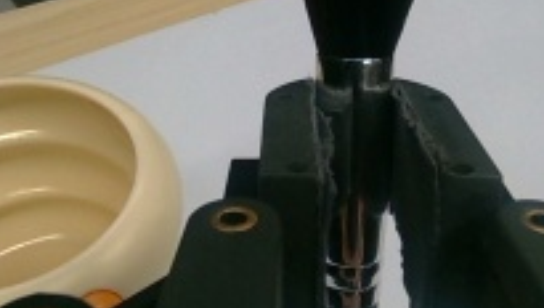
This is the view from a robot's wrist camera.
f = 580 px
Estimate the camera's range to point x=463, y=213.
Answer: 7.6cm
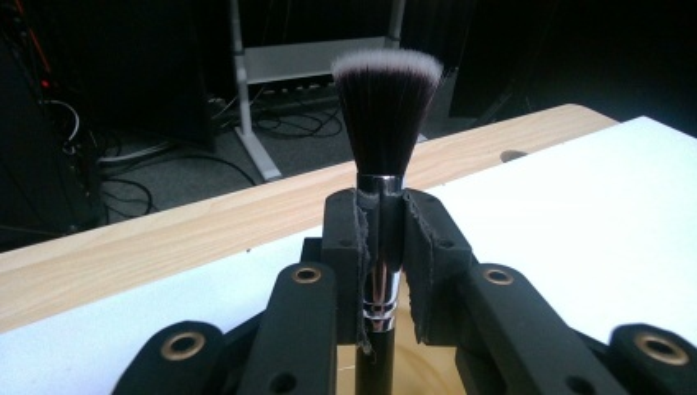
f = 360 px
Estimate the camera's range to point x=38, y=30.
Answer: 128.1cm
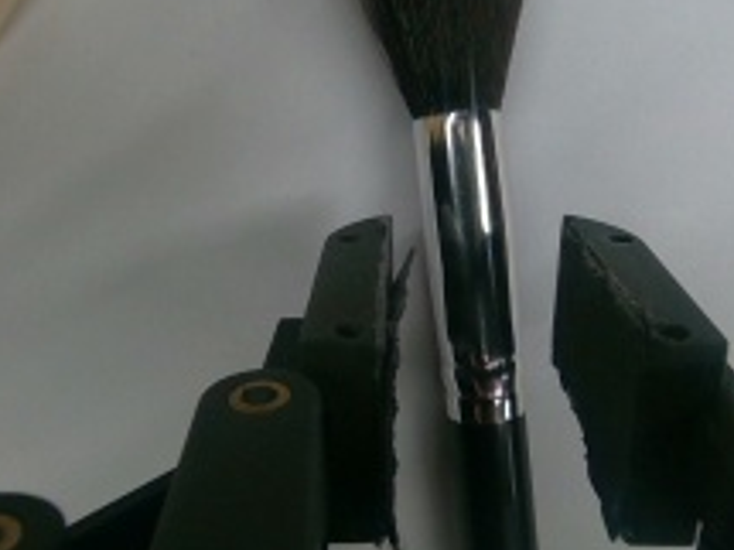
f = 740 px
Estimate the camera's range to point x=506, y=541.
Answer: 9.5cm
